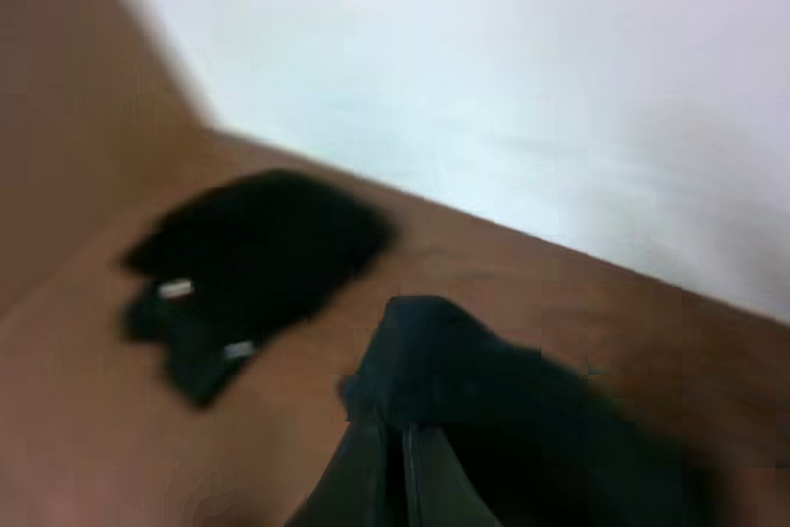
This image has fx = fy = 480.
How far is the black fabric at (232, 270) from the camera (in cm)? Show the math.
Actual span ≈ 31.8 cm
Endpoints: (155, 340), (327, 185)
Span in pixels = sqrt((327 - 155)^2 + (340 - 185)^2) = 232 px
Distance from the camera = focal length * actual span / span in pixels = 480 * 31.8 / 232 = 65.8 cm
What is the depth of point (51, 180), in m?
0.722
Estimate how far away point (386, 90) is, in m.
0.577
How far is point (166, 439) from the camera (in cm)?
55.9
